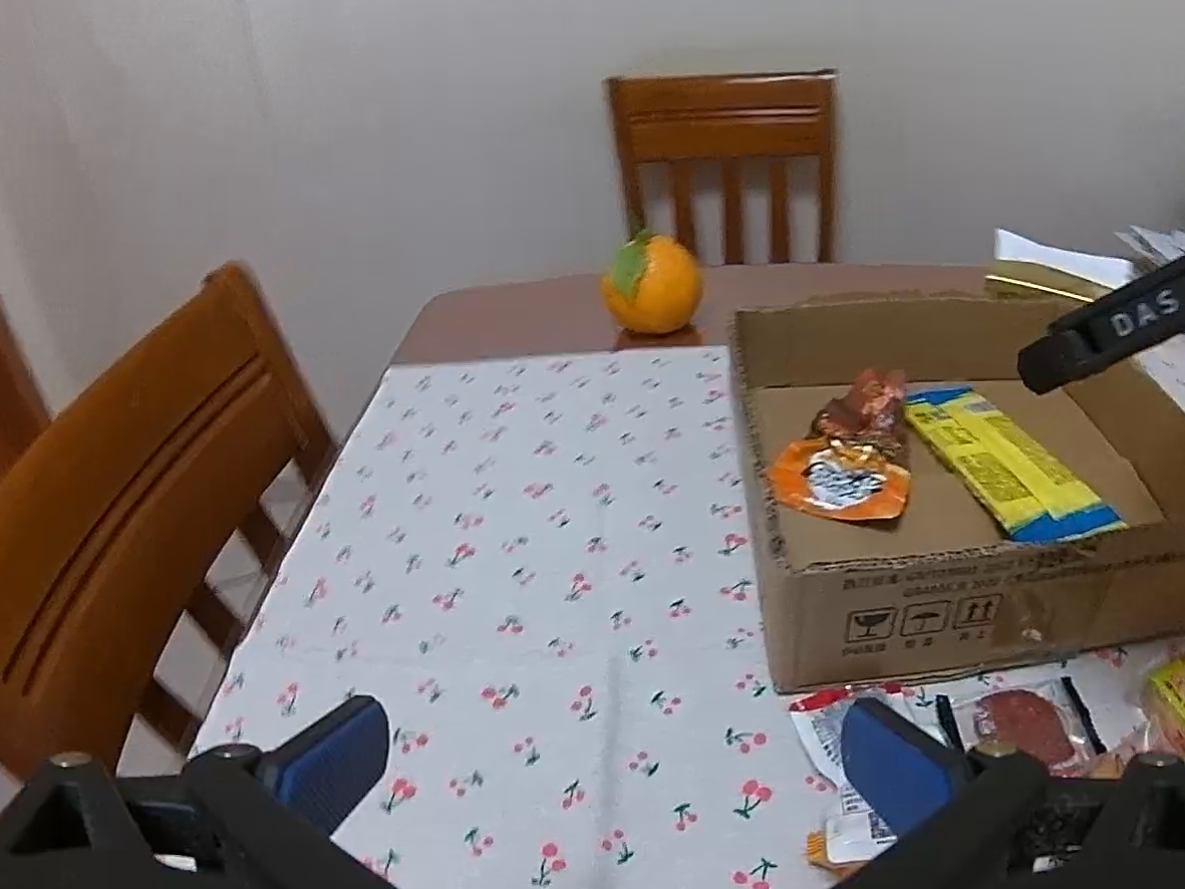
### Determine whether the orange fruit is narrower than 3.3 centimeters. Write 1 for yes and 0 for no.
0

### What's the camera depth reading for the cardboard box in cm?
27.5

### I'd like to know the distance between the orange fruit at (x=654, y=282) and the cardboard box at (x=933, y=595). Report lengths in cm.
36.5

